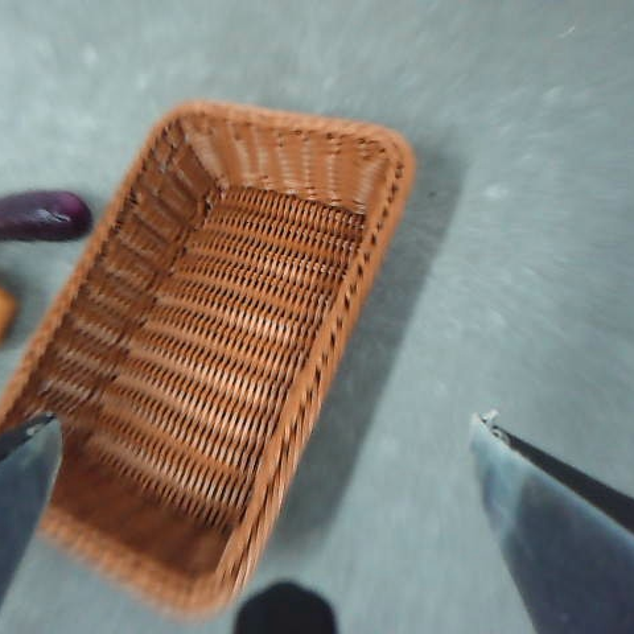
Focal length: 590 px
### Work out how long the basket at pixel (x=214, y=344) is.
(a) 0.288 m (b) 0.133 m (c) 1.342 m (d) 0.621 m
(a) 0.288 m

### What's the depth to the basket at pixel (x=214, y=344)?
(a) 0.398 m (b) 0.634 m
(a) 0.398 m

